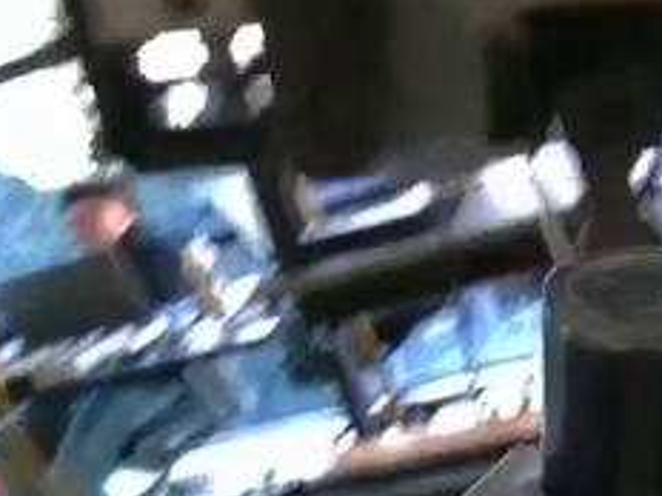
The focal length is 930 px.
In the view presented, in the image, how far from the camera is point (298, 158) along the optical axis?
152mm

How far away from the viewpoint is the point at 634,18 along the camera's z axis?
0.158 meters

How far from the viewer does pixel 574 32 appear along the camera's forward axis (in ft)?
0.526

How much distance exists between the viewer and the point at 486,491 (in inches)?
3.50

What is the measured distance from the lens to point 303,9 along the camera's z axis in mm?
144

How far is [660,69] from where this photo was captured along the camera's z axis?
0.161m

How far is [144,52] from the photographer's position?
0.169m

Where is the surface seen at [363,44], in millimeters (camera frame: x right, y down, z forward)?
(6, -30, 144)

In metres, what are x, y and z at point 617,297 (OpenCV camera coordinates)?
(0.026, 0.004, 0.082)

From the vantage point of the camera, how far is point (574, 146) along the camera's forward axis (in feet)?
0.563

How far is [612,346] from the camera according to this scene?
0.248 feet
